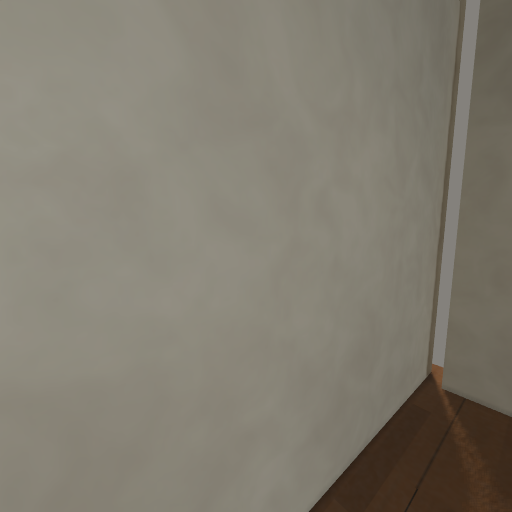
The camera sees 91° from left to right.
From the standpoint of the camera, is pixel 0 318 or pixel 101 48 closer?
pixel 0 318

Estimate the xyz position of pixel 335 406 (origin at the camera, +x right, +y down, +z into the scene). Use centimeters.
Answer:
(44.9, 84.9, 141.7)

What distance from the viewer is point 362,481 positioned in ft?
4.919

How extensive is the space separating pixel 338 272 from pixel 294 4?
1.127 metres

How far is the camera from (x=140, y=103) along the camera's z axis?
636 mm

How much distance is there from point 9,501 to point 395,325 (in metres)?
2.074

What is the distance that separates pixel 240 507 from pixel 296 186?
1313mm

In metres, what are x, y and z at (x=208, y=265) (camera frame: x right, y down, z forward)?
(-0.153, 0.031, 0.806)

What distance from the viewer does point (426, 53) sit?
1784 mm

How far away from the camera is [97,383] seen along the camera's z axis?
63.3cm

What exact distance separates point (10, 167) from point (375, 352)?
6.399 ft

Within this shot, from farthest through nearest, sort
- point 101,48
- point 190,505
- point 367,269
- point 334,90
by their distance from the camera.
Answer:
point 367,269 > point 334,90 > point 190,505 > point 101,48

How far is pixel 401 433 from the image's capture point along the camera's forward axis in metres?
1.853

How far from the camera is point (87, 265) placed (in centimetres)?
59.6

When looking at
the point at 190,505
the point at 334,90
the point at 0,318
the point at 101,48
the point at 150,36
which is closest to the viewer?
the point at 0,318

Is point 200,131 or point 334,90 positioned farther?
point 334,90

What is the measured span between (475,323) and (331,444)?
5.596ft

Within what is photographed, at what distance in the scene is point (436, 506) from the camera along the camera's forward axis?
1368mm

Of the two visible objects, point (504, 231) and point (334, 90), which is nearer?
point (334, 90)

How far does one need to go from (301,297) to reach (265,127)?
0.708 m

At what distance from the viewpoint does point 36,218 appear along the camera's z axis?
0.529 meters

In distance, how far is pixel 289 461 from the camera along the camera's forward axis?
118.5 centimetres

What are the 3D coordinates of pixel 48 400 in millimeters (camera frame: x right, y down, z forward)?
(-472, 329, 571)
